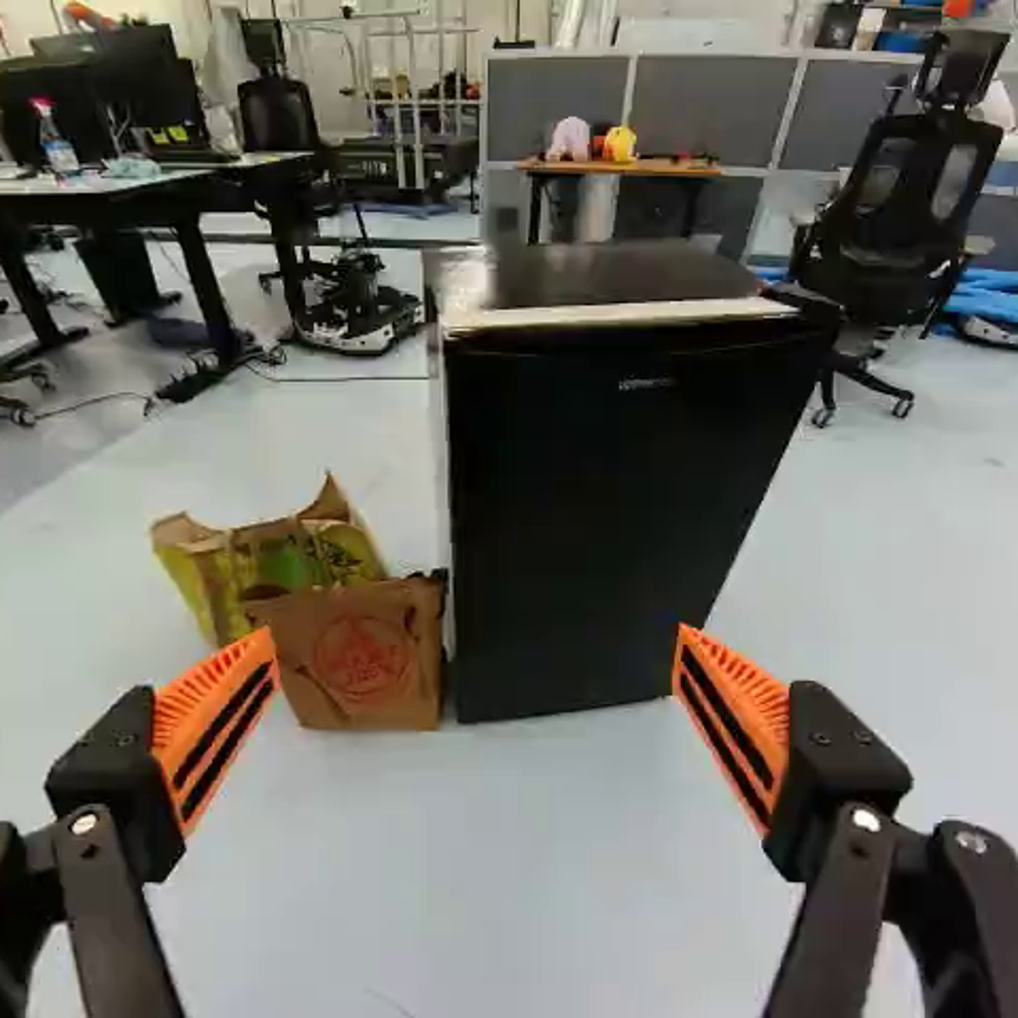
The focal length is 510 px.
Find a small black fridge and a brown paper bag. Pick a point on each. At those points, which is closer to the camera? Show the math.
Small black fridge: at (611, 497), depth ≈ 67.5 cm
Brown paper bag: at (355, 656), depth ≈ 94.0 cm
Compare the depths: 67.5 < 94.0
Closer to the camera: small black fridge
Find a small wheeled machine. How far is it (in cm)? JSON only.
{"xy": [355, 308], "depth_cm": 245.3}
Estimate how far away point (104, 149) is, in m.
1.851
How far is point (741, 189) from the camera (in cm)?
281.9
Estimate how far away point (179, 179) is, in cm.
159.9
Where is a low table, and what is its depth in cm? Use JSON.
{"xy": [620, 164], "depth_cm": 247.0}
